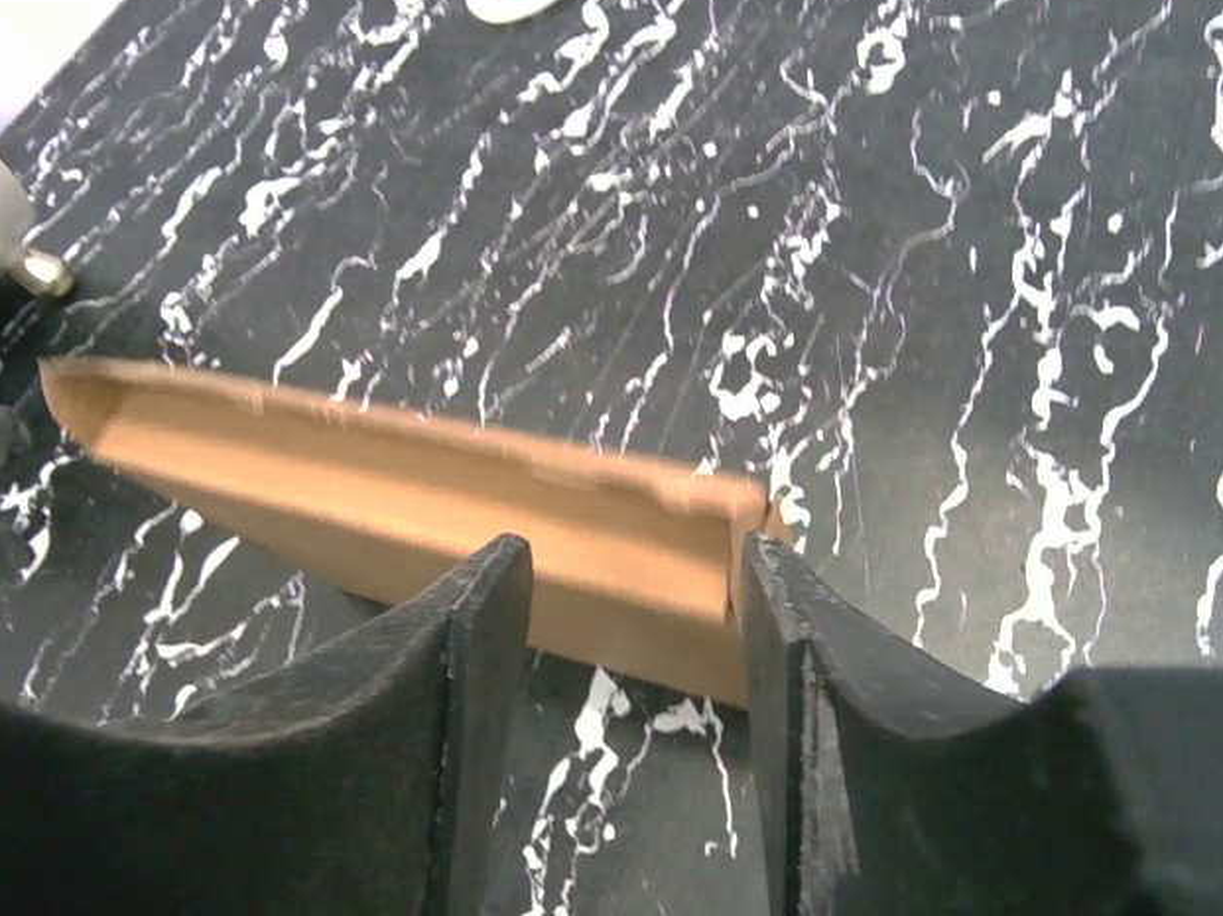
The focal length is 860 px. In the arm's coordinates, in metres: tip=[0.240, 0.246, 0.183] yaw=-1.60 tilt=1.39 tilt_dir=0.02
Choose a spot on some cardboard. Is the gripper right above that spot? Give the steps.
Cardboard: pixel (375, 491)
Where the gripper would land: (685, 624)
Gap right in the image ≈ -0.077 m
Gap up in the image ≈ 0.039 m
Image right, in the arm's axes = (cos(yaw), sin(yaw)) = (cos(-1.60), sin(-1.60)) = (-0.029, -1.000)
Image up, in the arm's axes = (-sin(yaw), cos(yaw)) = (1.000, -0.029)
Move = gap right × image right + gap up × image up = -0.077 × (-0.029, -1.000) + 0.039 × (1.000, -0.029) = (0.041, 0.076) m
New position = tip + move = (0.240, 0.246) + (0.041, 0.076) = (0.281, 0.322) m
Length of the move = √(0.041² + 0.076²) = 0.086 m
Lined up (within 0.02 m)? 0.086 ≥ 0.02, so no
